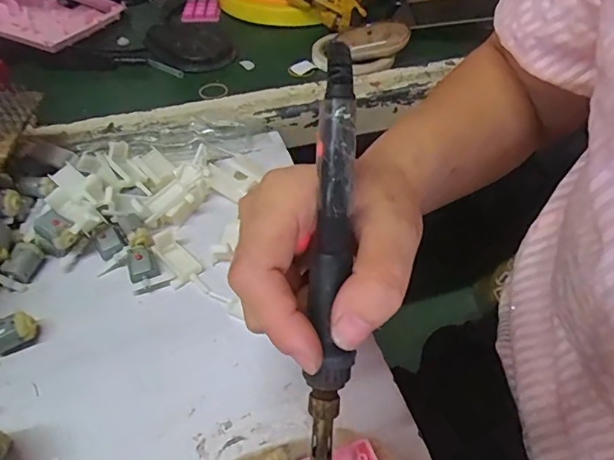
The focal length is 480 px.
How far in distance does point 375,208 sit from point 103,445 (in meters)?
0.202

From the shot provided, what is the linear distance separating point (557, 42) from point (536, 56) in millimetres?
15

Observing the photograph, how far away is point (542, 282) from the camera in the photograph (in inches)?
12.82

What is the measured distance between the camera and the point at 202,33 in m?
0.575

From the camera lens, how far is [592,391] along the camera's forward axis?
26.1cm

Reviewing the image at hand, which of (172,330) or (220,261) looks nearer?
(172,330)

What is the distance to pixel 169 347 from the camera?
0.303m

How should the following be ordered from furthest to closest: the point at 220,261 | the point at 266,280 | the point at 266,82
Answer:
the point at 266,82
the point at 220,261
the point at 266,280

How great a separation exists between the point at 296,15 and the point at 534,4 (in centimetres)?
39.9

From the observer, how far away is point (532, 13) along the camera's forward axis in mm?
281

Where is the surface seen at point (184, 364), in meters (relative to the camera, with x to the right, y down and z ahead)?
(-0.077, 0.084, 0.295)

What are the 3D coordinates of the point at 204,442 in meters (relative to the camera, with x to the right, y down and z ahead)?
(-0.057, 0.119, 0.264)

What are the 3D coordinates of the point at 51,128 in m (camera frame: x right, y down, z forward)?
(-0.238, -0.095, 0.438)

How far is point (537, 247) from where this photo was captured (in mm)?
332

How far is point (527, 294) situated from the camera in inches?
12.99

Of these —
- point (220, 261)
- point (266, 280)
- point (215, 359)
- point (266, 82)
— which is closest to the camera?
point (266, 280)

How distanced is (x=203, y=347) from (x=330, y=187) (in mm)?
169

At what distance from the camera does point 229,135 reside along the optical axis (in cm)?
43.9

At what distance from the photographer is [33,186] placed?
1.182ft

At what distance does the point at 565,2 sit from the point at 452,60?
0.278 m

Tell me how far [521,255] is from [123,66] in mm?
461

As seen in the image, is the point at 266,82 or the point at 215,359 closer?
the point at 215,359

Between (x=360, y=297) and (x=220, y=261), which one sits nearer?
(x=360, y=297)
